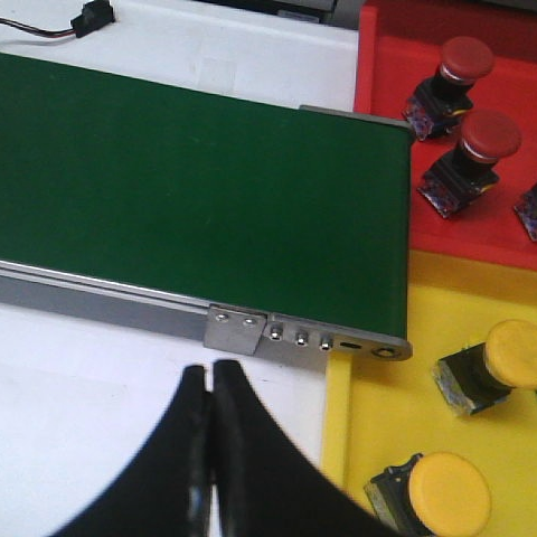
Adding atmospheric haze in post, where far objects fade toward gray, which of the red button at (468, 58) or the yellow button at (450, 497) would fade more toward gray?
the red button
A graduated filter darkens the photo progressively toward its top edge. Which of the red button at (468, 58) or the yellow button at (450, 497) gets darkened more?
the red button
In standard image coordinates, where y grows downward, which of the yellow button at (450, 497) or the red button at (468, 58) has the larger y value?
the yellow button
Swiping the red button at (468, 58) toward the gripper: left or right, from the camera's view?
left
